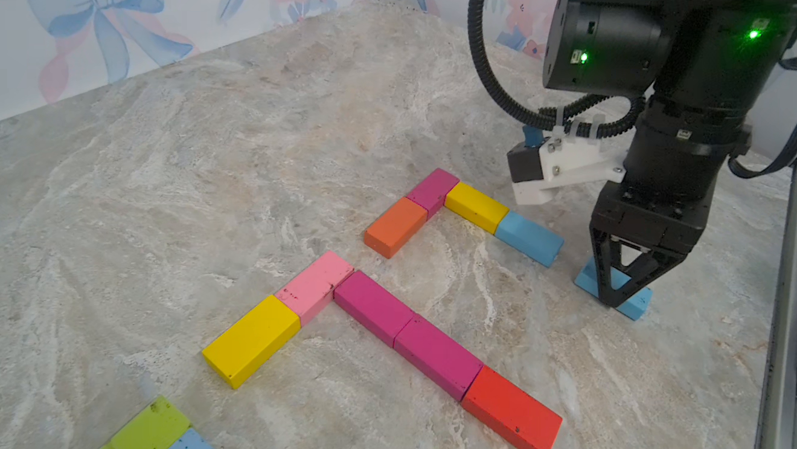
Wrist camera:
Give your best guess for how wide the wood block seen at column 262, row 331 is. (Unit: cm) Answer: Just about 3.3 cm.
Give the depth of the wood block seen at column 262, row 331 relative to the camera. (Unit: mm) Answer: It's roughly 284 mm from the lens.
